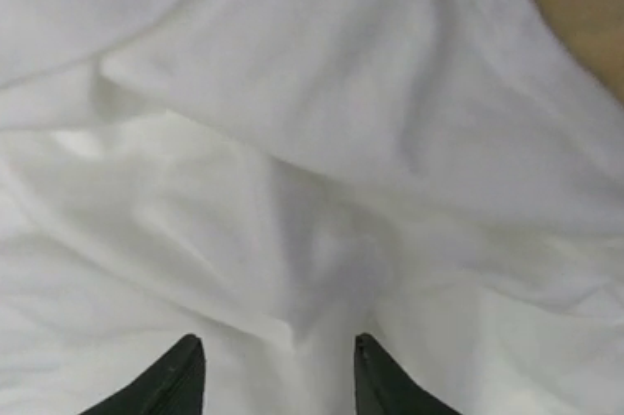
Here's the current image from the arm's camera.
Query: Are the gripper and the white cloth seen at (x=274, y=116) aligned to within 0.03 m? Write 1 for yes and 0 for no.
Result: 1
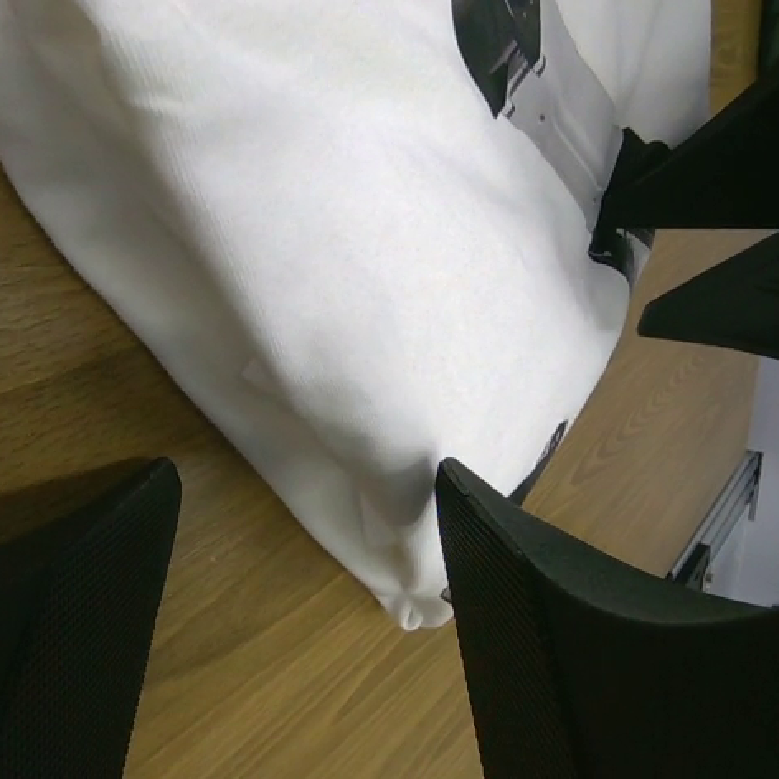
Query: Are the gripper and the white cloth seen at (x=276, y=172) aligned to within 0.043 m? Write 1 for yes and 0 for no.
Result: 0
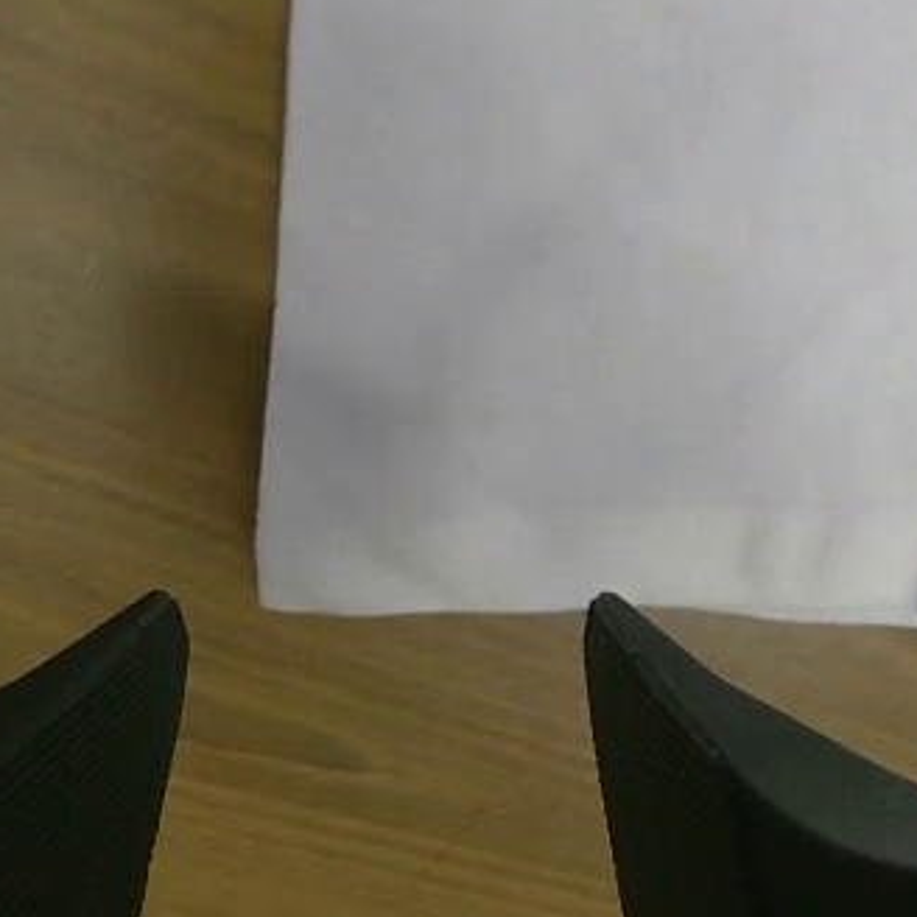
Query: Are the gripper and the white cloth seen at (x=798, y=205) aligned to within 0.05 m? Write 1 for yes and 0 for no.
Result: 0
